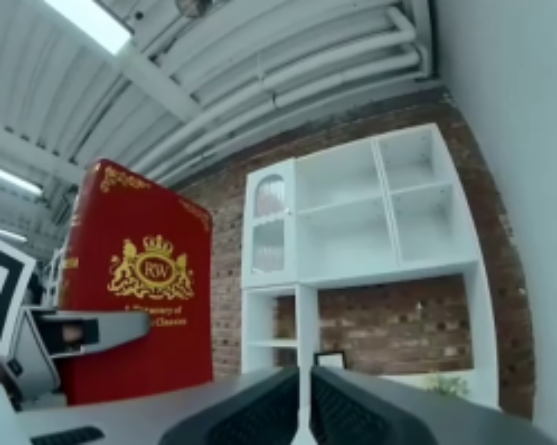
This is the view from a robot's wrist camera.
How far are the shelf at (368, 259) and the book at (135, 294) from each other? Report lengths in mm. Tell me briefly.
Looks like 1009 mm.
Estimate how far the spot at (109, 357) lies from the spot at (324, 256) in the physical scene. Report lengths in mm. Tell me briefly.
Straight line: 1066 mm.
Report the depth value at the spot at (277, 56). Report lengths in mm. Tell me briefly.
1616 mm or so.
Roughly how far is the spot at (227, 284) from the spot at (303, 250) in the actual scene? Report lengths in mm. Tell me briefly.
roughly 756 mm
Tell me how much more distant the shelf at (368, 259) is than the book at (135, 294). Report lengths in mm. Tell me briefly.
by 818 mm
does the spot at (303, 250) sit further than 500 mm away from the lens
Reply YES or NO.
YES
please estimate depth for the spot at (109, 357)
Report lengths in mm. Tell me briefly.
Roughly 152 mm.
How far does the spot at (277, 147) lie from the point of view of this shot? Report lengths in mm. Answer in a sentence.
It's about 1795 mm away.
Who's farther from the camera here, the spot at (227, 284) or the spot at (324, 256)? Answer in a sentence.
The spot at (227, 284) is the farther one.
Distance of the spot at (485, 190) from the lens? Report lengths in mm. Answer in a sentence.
I'd estimate 890 mm.
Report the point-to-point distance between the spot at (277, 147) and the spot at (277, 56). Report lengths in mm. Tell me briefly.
Estimated: 746 mm.
